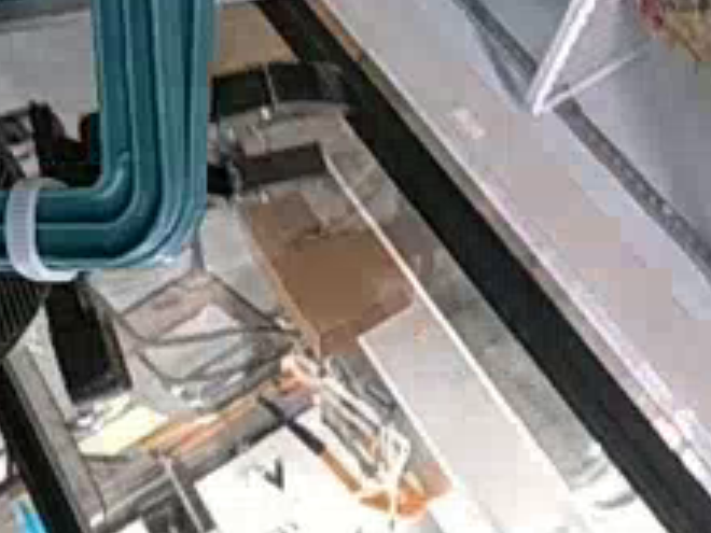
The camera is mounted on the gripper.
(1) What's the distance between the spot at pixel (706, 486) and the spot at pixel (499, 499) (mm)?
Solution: I'd say 152 mm.
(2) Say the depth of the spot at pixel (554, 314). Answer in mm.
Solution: The depth is 578 mm.
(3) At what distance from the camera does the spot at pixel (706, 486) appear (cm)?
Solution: About 55.0 cm from the camera.
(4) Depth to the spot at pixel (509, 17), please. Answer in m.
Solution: That's 0.668 m.
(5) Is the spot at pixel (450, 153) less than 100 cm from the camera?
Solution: yep
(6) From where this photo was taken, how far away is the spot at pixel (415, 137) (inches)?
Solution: Estimated at 24.6 in.
